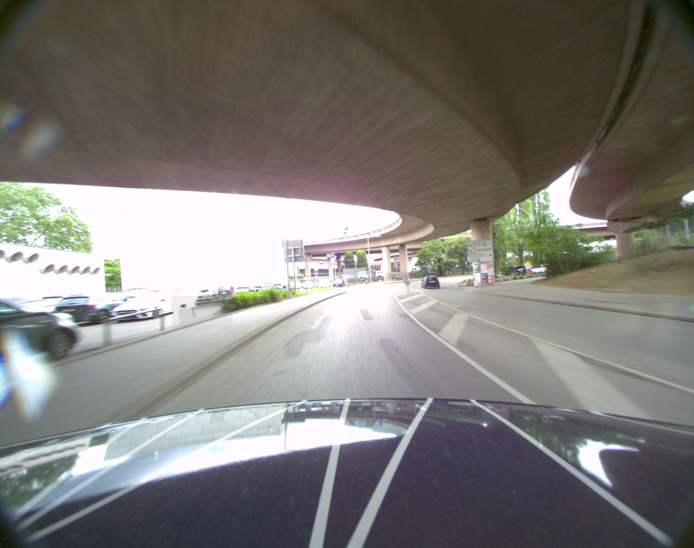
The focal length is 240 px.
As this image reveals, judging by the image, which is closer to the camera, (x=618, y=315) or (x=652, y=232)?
(x=618, y=315)

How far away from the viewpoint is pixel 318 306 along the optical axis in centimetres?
1427

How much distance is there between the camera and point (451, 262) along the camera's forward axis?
68911 millimetres

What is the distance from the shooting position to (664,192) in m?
21.7

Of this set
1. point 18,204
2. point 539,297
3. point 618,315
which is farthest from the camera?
point 18,204

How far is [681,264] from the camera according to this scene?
1436 cm

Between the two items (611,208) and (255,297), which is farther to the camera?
(611,208)

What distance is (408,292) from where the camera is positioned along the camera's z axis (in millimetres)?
21705

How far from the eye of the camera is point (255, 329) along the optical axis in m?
7.72

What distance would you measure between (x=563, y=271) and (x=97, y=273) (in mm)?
56753

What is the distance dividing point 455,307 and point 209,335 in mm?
10280

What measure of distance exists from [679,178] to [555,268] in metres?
10.4

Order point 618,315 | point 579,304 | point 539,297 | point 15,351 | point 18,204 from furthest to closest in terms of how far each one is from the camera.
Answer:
point 18,204
point 539,297
point 579,304
point 618,315
point 15,351

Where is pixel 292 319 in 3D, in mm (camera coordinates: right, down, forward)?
(-2276, 1746, 9886)

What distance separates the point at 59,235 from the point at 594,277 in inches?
2645

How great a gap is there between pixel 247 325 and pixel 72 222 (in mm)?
49486

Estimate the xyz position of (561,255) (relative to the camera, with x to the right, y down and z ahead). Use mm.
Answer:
(20463, -2060, 23387)

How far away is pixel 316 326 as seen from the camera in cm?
847

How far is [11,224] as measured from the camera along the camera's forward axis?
1453 inches

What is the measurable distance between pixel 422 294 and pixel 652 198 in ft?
85.1

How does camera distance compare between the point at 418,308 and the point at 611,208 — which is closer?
the point at 418,308

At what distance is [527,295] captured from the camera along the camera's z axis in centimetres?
1487

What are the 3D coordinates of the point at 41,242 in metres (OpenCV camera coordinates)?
(-52.39, -5.90, 41.61)
